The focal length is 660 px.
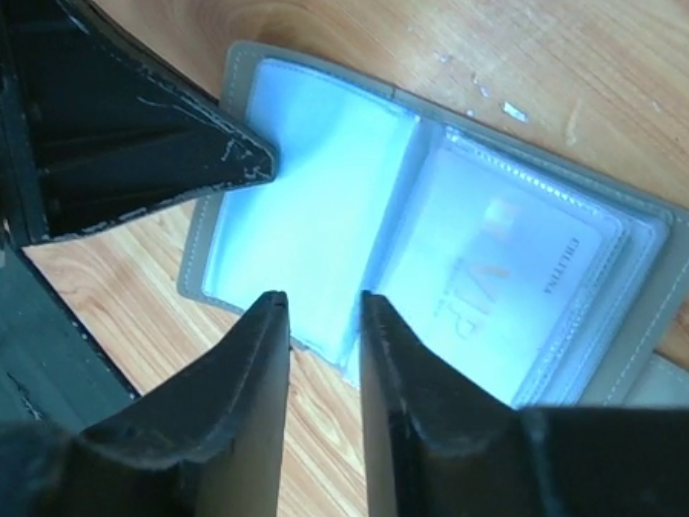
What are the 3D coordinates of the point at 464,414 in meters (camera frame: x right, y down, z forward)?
(0.014, 0.018, 0.079)

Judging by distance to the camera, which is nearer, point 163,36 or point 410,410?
point 410,410

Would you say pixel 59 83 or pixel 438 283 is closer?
pixel 59 83

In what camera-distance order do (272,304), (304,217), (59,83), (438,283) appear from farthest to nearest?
(304,217) > (438,283) > (59,83) > (272,304)

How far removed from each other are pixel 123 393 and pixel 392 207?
178 mm

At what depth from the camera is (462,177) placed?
19.5 cm

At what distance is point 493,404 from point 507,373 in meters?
0.122

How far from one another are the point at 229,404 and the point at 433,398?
26mm

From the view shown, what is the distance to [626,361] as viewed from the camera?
19.3cm

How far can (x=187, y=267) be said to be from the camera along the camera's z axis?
0.847 ft

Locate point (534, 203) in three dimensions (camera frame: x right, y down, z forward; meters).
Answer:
(0.054, -0.016, 0.187)

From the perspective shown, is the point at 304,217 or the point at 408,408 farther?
the point at 304,217

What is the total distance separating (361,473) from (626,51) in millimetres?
175

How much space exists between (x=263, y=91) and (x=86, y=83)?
62mm

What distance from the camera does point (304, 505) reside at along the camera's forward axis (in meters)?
0.278

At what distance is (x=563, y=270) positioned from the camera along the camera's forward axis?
18.8 cm

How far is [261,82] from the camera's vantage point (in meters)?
0.222

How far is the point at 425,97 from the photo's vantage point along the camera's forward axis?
205 millimetres

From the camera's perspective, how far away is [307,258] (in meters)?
0.234

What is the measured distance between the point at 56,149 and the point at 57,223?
2.2 centimetres

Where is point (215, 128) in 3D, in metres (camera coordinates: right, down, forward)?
(-0.041, -0.042, 0.208)

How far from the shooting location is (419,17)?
0.199 meters

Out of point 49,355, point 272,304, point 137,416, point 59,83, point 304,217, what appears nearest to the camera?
point 137,416
